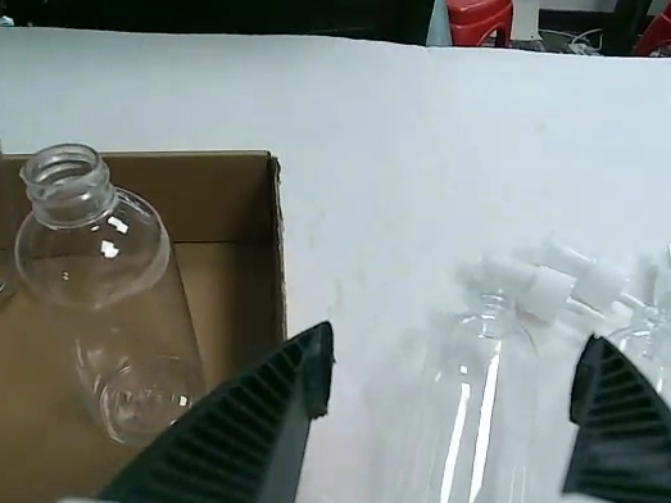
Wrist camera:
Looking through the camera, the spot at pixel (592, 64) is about 50.1 centimeters away.
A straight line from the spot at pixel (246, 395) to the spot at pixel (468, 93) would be 39.6 centimeters long.
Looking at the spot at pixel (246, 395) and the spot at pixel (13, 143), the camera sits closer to the spot at pixel (246, 395).
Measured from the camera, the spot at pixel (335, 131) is 40.0 centimeters away.
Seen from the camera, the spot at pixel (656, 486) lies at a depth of 7.9 centimeters.
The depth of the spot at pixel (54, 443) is 22.6 centimeters.
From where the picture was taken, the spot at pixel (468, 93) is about 45.2 centimeters away.
